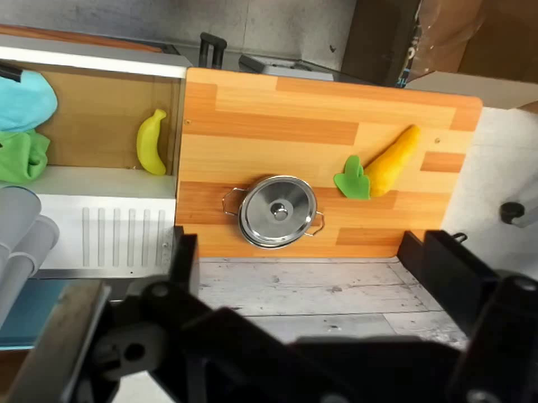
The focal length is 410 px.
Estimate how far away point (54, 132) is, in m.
0.55
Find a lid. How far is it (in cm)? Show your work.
Pixel: (278, 209)
Edge pixels: (240, 211), (315, 211)
Span in pixels = 315 − 240 = 75 px
Actual span ≈ 10.3 cm
Depth = focal length × actual span ÷ span in pixels = 410 × 10.3 ÷ 75 = 56.3 cm
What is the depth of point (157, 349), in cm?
11.5
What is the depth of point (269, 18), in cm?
102.0
